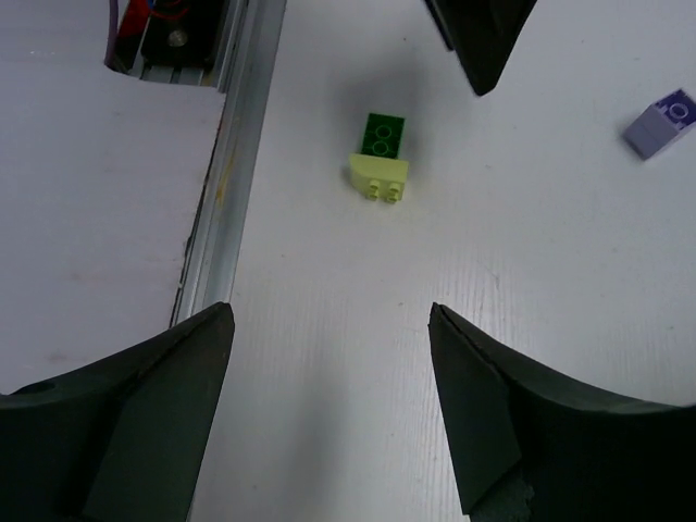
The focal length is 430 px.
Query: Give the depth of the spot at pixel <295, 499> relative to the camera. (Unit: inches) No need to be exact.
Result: 11in, roughly.
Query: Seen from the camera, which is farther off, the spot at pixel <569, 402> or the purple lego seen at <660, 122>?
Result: It's the purple lego seen at <660, 122>.
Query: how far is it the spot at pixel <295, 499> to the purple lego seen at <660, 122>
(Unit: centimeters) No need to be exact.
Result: ~40cm
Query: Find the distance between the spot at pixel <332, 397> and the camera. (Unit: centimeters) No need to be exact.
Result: 31cm.
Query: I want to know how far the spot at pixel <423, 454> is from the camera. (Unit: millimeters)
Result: Around 299mm.
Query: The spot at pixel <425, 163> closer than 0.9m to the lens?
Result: yep
